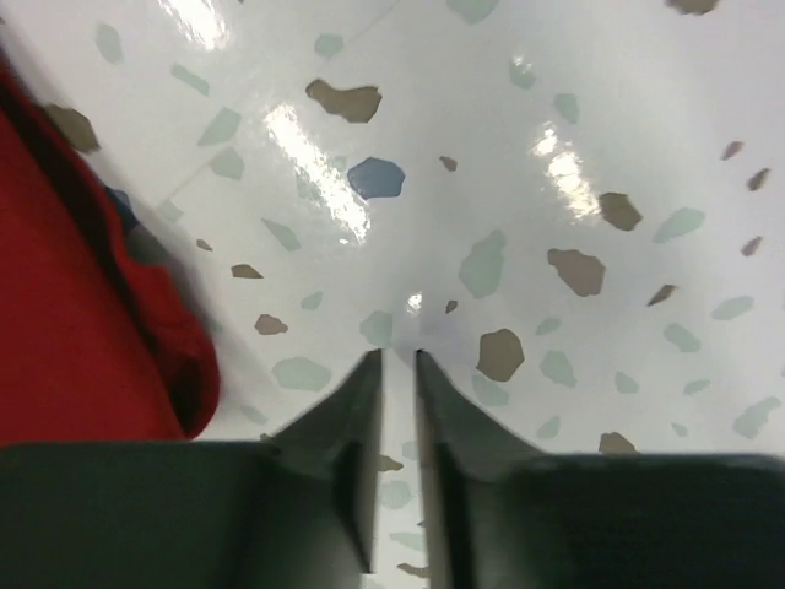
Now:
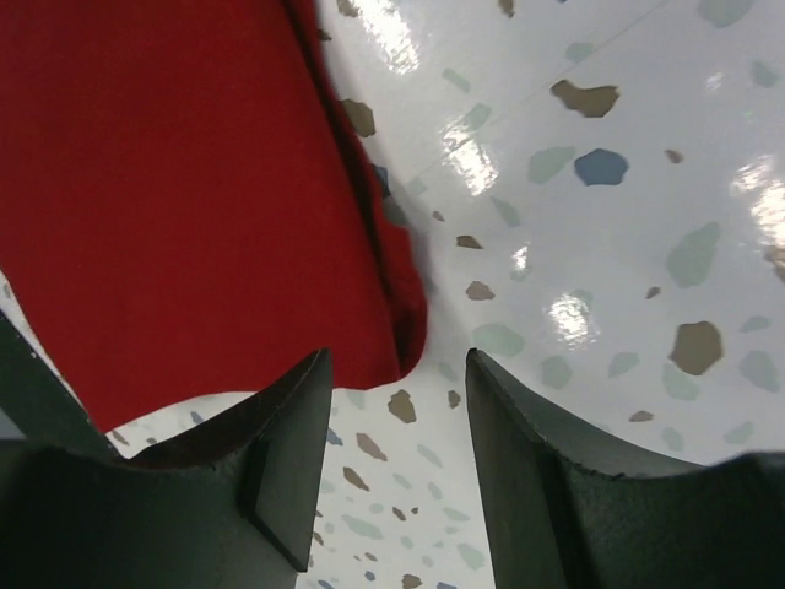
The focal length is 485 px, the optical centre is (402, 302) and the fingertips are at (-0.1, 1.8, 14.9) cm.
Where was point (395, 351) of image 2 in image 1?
[173, 413]
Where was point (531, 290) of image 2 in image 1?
[327, 317]
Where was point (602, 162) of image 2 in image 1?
[377, 172]
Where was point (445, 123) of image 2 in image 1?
[188, 133]
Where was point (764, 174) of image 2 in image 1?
[535, 180]
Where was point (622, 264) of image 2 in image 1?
[416, 280]
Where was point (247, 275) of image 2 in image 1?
out of view
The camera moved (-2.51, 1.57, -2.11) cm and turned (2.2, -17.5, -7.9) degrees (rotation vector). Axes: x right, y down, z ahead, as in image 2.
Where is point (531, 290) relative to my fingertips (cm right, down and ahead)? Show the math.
In image 1: (327, 317)
Lens distortion: small
Without the rotation = (327, 317) rotated by (-2.2, 17.5, 7.9) degrees = (473, 336)
Parallax in x = 473 − 531 = -58 px
Pixels from centre = 473 − 402 = 71 px
Depth = (focal length × move right − pixels from centre × move ahead) ÷ parallax = (485 × (-2.51) − 71 × (-2.11)) ÷ (-58) = (-1217.35 − (-149.81)) ÷ (-58) = -1067.54 ÷ (-58) = 18.4 cm
Right of the camera = (x − centre x) × depth ÷ focal length = (531 − 402) × 18.4 ÷ 485 = 4.9 cm
Down from the camera = (y − centre y) × depth ÷ focal length = (290 − 302) × 18.4 ÷ 485 = -0.5 cm
Offset = (right, down, depth) − fingertips = (4.9, -0.5, 18.4) − (-0.1, 1.8, 14.9) = (5.0, -2.3, 3.5) cm
Would closing now pinch that exact spot? no
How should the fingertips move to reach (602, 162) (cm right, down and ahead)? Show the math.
In image 1: (377, 172)
Lens distortion: small
Without the rotation = (377, 172) rotated by (-2.2, 17.5, 7.9) degrees = (545, 196)
Parallax in x = 545 − 602 = -57 px
Pixels from centre = 545 − 402 = 143 px
Depth = (focal length × move right − pixels from centre × move ahead) ÷ parallax = (485 × (-2.51) − 143 × (-2.11)) ÷ (-57) = (-1217.35 − (-301.73)) ÷ (-57) = -915.62 ÷ (-57) = 16.1 cm
Right of the camera = (x − centre x) × depth ÷ focal length = (602 − 402) × 16.1 ÷ 485 = 6.6 cm
Down from the camera = (y − centre y) × depth ÷ focal length = (162 − 302) × 16.1 ÷ 485 = -4.6 cm
Offset = (right, down, depth) − fingertips = (6.6, -4.6, 16.1) − (-0.1, 1.8, 14.9) = (6.7, -6.4, 1.2) cm
Would closing now pinch that exact spot? no
